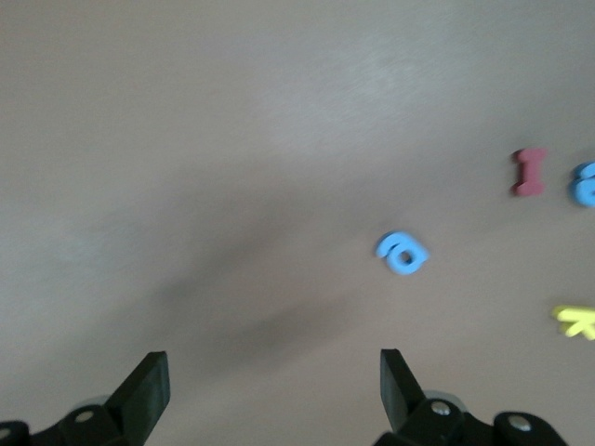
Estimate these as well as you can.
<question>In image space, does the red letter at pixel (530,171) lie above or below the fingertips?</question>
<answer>above</answer>
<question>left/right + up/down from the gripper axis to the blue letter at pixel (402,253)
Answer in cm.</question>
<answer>right 8.6 / up 2.7</answer>
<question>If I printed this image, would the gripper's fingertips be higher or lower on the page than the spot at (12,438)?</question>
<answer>higher</answer>
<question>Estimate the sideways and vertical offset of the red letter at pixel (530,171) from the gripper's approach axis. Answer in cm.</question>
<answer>right 17.0 / up 8.6</answer>
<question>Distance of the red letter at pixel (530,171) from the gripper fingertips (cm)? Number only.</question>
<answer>21.1</answer>
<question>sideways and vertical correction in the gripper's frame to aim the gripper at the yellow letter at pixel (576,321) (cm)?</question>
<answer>right 22.0 / down 2.4</answer>
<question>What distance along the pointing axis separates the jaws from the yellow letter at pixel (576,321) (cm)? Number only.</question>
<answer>9.9</answer>
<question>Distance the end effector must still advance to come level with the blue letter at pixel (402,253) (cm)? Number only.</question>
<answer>10.0</answer>
